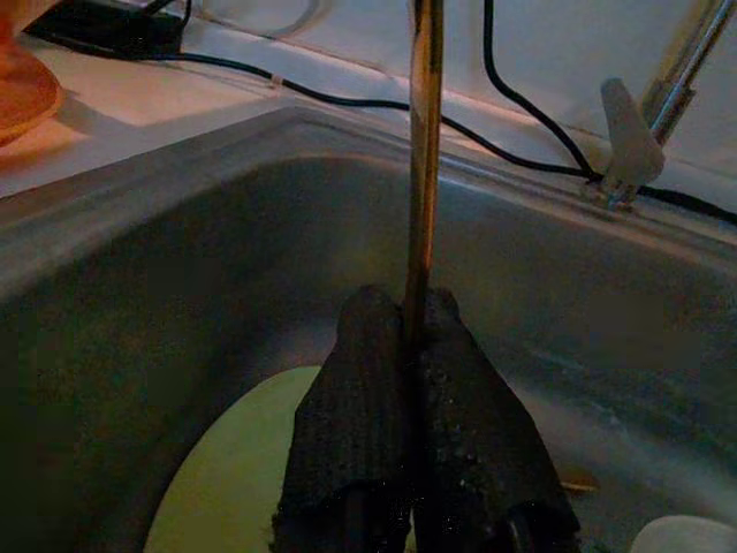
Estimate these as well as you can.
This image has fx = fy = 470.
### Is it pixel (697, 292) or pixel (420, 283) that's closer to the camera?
Pixel (420, 283).

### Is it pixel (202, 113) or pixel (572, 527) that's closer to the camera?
Pixel (572, 527).

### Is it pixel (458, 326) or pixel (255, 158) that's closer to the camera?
Pixel (458, 326).

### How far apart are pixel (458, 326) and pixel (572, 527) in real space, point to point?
~34 millimetres.

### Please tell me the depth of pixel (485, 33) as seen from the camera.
~305 millimetres.

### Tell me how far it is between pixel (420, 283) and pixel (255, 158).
~218 millimetres.

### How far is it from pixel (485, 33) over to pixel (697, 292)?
~229 millimetres.

